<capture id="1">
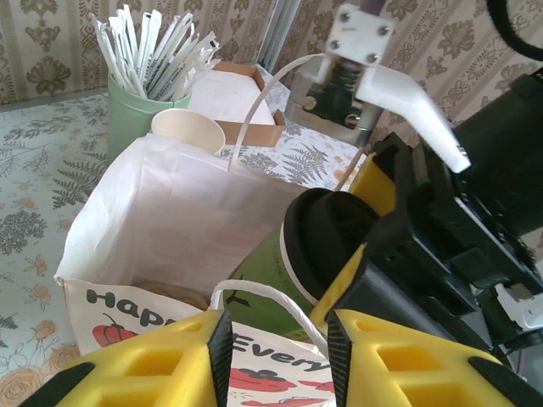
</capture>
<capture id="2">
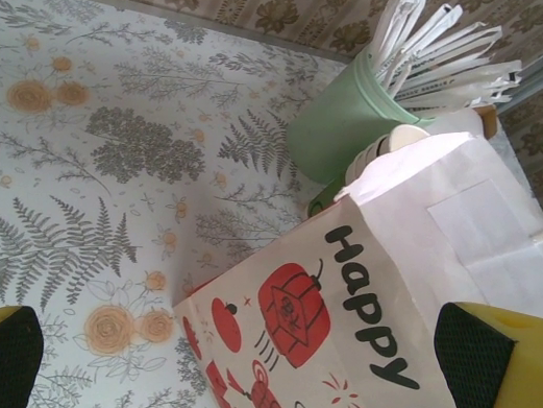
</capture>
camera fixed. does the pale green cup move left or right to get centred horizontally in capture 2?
left
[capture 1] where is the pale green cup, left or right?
left
